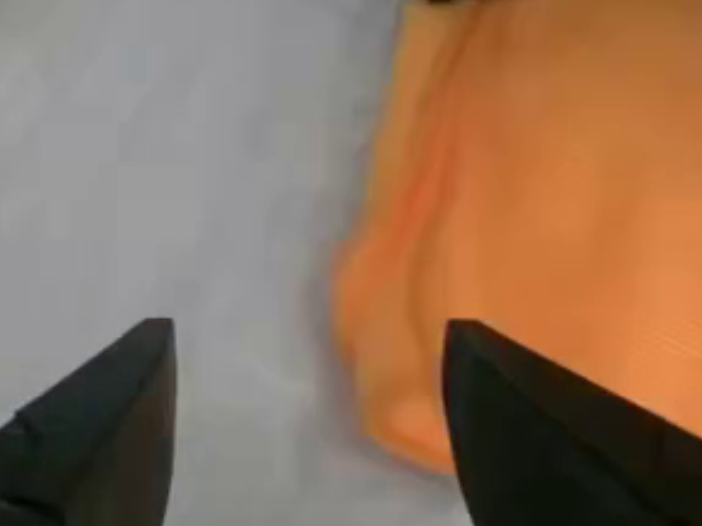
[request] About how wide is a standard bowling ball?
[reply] A standard bowling ball is about 22 cm (8.5 inches) across.
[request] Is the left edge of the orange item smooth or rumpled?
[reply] Its left edge is rumpled, with a few soft creases.
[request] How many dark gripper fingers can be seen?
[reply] Two
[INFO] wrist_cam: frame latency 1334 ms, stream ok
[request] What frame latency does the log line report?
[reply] The log line reports a frame latency of 1334 ms.
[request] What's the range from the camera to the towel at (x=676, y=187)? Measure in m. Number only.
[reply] 0.233
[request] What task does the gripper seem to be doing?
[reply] It seems to be handling a piece of orange cloth, perhaps to pick it up or fold it.
